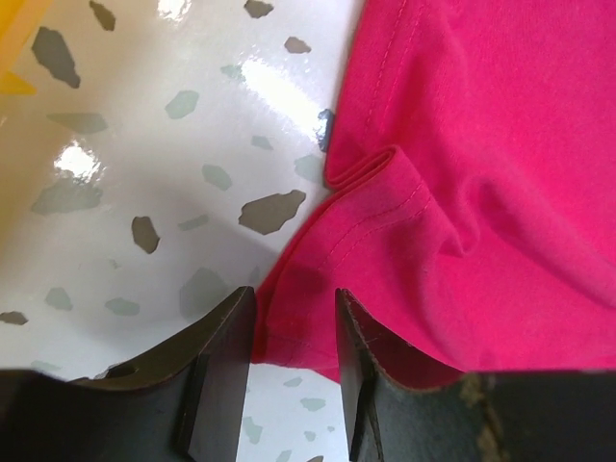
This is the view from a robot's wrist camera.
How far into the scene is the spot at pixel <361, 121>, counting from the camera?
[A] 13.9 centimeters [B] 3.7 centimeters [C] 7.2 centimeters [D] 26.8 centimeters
A

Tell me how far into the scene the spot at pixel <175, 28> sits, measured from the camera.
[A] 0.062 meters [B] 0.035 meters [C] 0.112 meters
C

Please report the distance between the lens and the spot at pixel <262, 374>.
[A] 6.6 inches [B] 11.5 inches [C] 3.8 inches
A

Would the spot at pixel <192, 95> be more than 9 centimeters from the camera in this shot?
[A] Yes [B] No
A

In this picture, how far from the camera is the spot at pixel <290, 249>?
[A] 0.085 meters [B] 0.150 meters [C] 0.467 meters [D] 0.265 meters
B

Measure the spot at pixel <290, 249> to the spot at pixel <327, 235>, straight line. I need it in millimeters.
16 millimeters.

